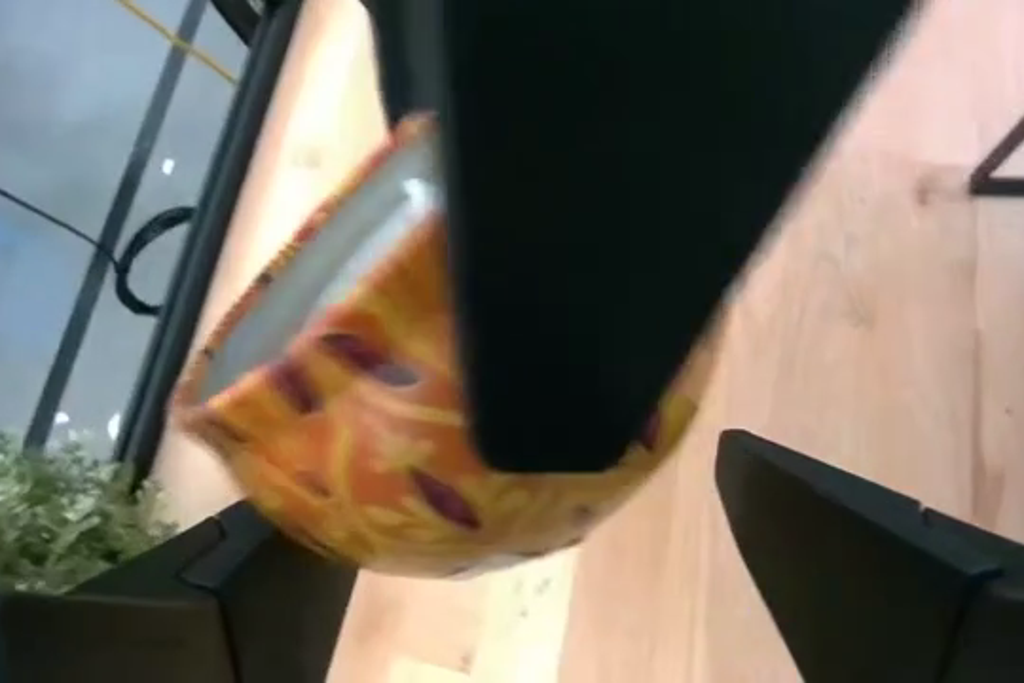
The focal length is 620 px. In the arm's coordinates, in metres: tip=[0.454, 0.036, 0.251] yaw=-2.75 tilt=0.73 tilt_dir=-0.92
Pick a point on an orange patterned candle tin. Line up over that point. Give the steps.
Orange patterned candle tin: at (319, 389)
Spot straight below the gripper: (539, 454)
Gap right in the picture ≈ -0.011 m
Gap up in the picture ≈ -0.004 m
Picture right, in the arm's axes = (cos(yaw), sin(yaw)) = (cos(-2.75), sin(-2.75)) = (-0.924, -0.382)
Picture up, in the arm's axes = (-sin(yaw), cos(yaw)) = (0.382, -0.924)
Move = gap right · picture right + gap up · picture up = -0.011 · (-0.924, -0.382) + (-0.004) · (0.382, -0.924) = (0.009, 0.008) m
New position = tip + move = (0.454, 0.036) + (0.009, 0.008) = (0.463, 0.044) m
Distance to move = √(0.009² + 0.008²) = 0.012 m
Lined up already (within 0.02 m)? 0.012 < 0.02, so yes
